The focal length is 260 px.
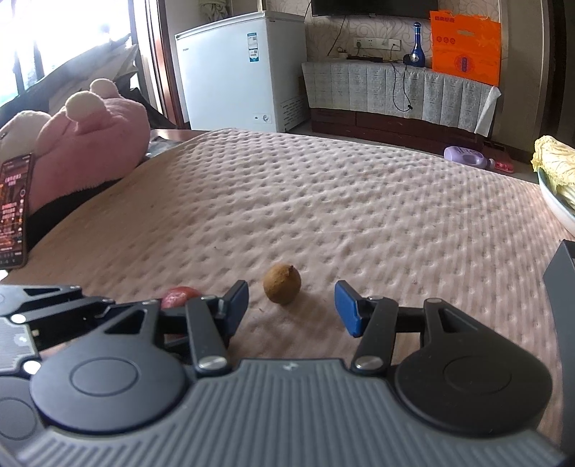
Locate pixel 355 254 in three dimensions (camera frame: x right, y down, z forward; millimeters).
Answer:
(51, 27, 206)

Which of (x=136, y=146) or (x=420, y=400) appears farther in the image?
(x=136, y=146)

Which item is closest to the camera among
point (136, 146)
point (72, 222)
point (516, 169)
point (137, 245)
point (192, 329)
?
point (192, 329)

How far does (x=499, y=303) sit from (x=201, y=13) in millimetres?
2652

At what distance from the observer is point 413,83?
1.25 meters

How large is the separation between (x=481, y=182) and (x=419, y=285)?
20.2cm

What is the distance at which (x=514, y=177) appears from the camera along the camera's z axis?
1.21 meters

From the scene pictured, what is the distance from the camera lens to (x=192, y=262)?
211mm

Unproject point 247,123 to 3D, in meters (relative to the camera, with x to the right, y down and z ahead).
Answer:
(-0.303, -0.666, 1.740)

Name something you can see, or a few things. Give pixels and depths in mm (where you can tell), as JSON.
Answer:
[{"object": "pink plush toy", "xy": [90, 144], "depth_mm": 277}, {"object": "red fruit", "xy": [180, 295]}, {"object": "phone", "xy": [14, 212]}, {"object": "small brown round fruit", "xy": [282, 284], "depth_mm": 166}]

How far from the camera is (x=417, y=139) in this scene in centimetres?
143.4

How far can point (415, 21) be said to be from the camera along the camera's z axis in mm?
1267

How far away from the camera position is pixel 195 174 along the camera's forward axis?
1.117ft

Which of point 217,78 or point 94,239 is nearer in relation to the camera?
point 94,239

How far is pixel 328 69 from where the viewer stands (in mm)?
1474

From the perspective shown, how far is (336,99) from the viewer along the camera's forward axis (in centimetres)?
158.0

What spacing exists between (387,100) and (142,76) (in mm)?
1856

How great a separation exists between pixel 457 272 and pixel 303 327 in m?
0.13
